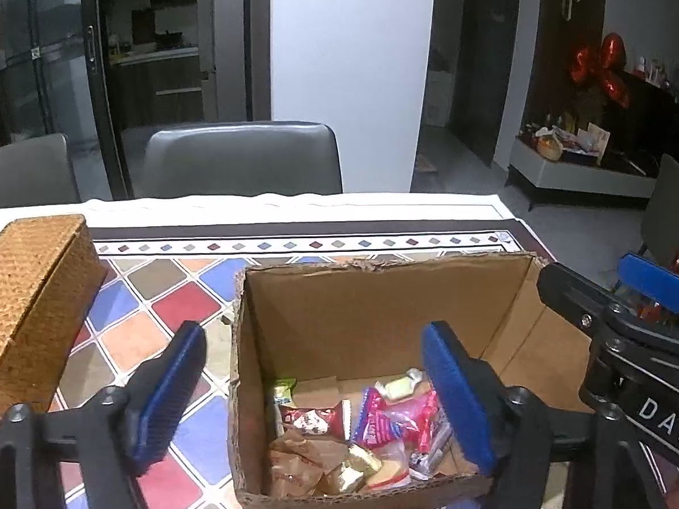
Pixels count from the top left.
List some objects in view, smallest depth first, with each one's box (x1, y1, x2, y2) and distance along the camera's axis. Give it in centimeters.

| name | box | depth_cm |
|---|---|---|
| brown plastic wrapper | [270, 450, 324, 499] | 18.7 |
| brown plastic wrapper | [270, 429, 324, 470] | 20.1 |
| red candy wrapper | [353, 387, 440, 454] | 23.8 |
| red candy wrapper | [279, 401, 347, 441] | 24.6 |
| green snack packet | [273, 378, 296, 405] | 27.7 |
| gray chair | [137, 121, 342, 198] | 61.6 |
| red balloon | [570, 46, 592, 85] | 167.7 |

